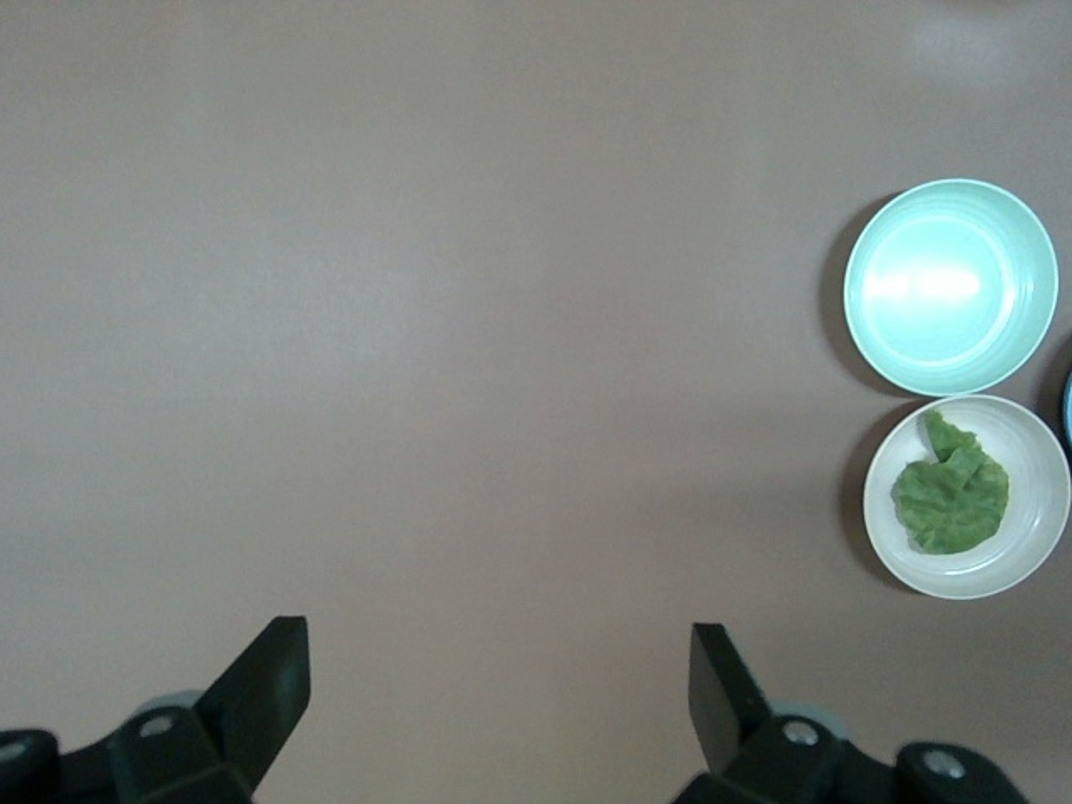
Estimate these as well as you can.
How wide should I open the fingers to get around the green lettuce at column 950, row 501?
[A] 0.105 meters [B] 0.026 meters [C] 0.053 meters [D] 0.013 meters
A
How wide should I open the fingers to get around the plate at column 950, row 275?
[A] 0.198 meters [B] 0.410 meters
A
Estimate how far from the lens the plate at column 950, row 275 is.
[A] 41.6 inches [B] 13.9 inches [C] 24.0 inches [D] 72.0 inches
C
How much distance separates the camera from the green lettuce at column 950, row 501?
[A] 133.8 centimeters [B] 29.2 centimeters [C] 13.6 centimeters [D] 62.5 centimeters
D
